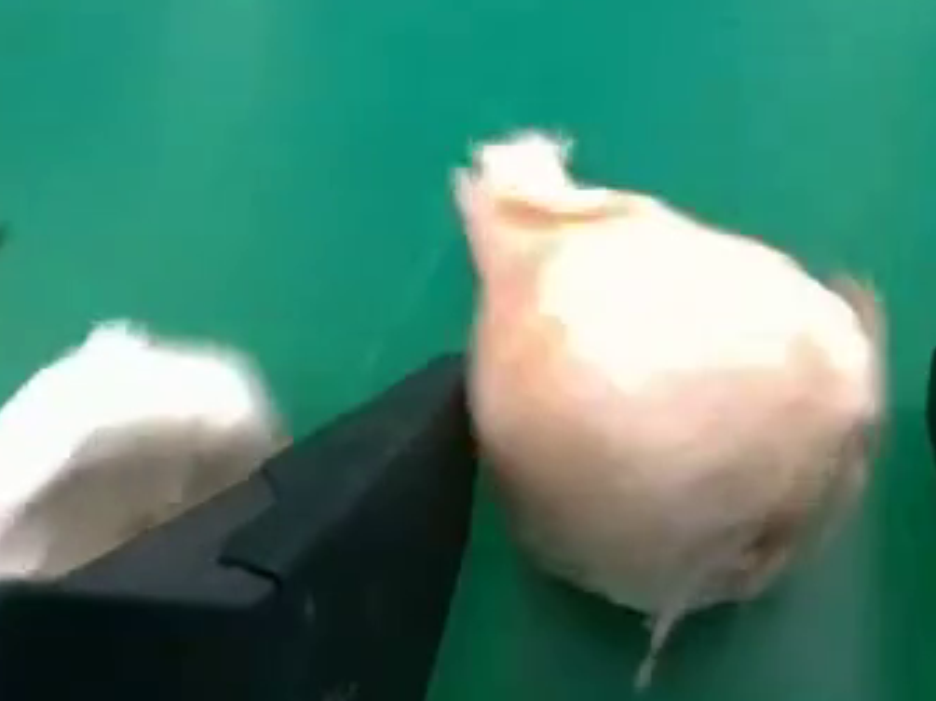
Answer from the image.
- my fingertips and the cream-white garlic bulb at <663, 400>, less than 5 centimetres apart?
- Yes
